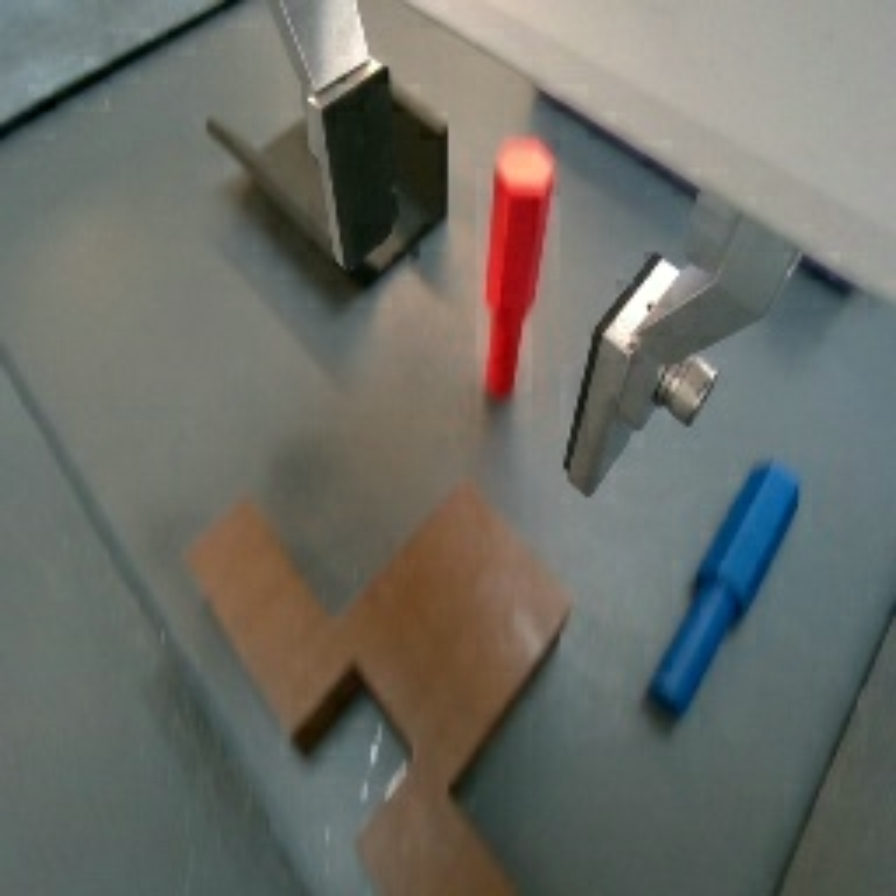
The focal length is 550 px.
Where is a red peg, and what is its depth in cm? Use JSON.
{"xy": [523, 173], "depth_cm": 20.4}
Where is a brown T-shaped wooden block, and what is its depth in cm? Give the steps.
Location: (456, 628)
Opposite edges: (300, 743), (559, 589)
Span in pixels = √((559 − 300)² + (743 − 589)²) = 301 px
True span ≈ 10.7 cm
Depth = focal length × true span / span in pixels = 550 × 10.7 / 301 = 19.6 cm
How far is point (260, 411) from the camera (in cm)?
28.4
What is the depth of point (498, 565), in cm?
21.6
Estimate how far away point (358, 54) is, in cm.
15.1
